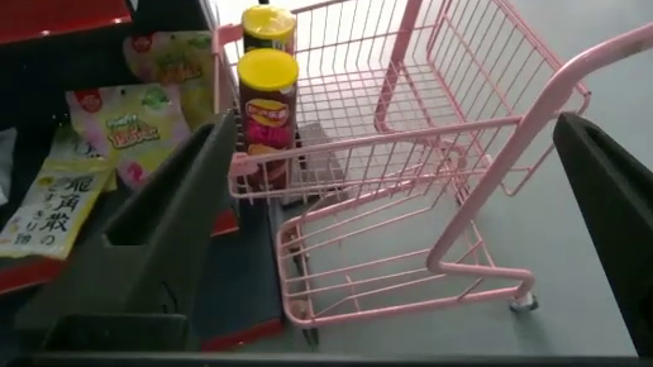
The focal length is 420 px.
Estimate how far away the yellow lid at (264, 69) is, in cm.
46.1
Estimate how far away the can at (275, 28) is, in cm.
52.9
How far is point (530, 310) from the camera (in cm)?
113.0
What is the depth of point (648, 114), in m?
1.626
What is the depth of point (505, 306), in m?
1.138
